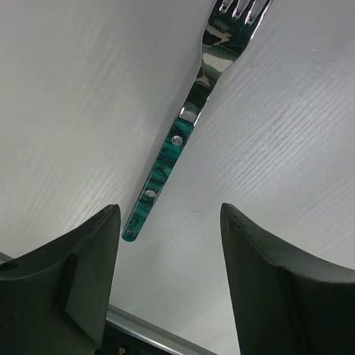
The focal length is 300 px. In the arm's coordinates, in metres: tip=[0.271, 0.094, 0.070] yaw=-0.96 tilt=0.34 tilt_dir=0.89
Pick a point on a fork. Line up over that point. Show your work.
Fork: at (186, 136)
Going straight down, the gripper lands at: (176, 166)
Gap right in the picture ≈ 0.005 m
Gap up in the picture ≈ 0.022 m
Picture right, in the arm's axes = (cos(yaw), sin(yaw)) = (cos(-0.96), sin(-0.96)) = (0.574, -0.819)
Picture up, in the arm's axes = (-sin(yaw), cos(yaw)) = (0.819, 0.574)
Move = gap right × picture right + gap up × picture up = 0.005 × (0.574, -0.819) + 0.022 × (0.819, 0.574) = (0.021, 0.009) m
Goal = tip + move = (0.271, 0.094) + (0.021, 0.009) = (0.292, 0.103) m
Length of the move = √(0.021² + 0.009²) = 0.023 m
Lined up to begin with (within 0.02 m)? 0.023 ≥ 0.02, so no
